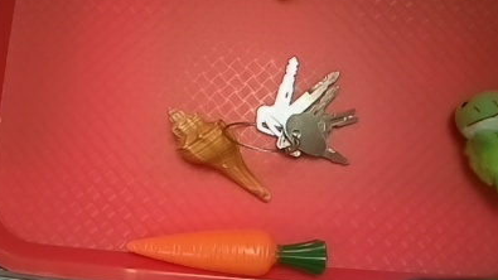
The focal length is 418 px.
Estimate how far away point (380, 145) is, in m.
0.282
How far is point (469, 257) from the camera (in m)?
0.273
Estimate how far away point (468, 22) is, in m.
0.287
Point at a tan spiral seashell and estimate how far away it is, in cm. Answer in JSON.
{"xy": [213, 150], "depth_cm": 27.7}
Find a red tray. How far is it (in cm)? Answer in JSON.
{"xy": [84, 12], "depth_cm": 29.9}
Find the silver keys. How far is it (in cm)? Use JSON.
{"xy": [301, 122], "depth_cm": 27.8}
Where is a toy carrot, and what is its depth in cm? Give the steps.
Pixel: (223, 251)
Opposite edges: (228, 231), (228, 273)
Span in pixels = 273 - 231 = 42 px
Real span ≈ 2.6 cm
Depth = focal length · real span / span in pixels = 418 · 2.6 / 42 = 25.9 cm
